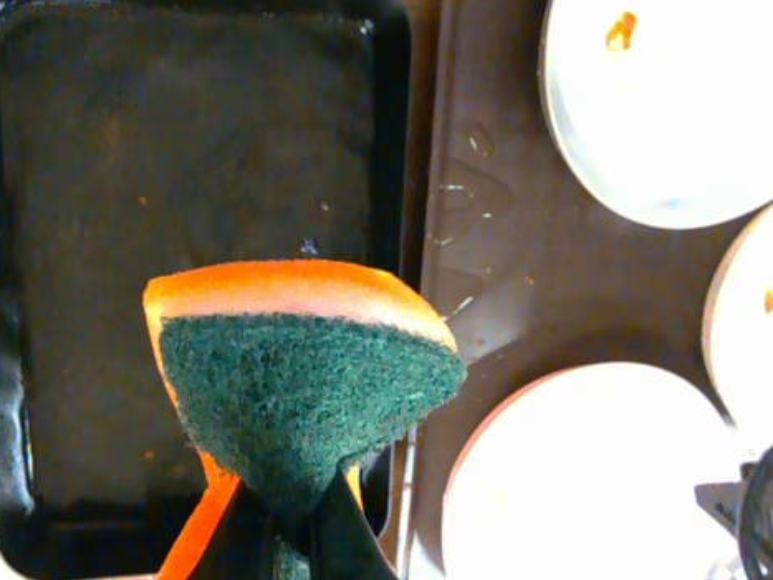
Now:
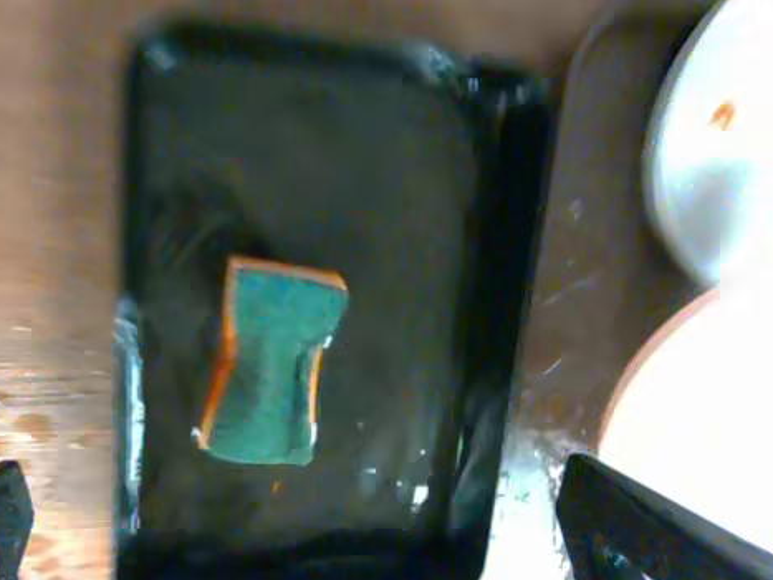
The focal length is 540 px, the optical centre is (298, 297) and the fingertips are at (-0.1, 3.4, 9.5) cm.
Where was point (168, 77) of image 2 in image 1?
[0, 21]
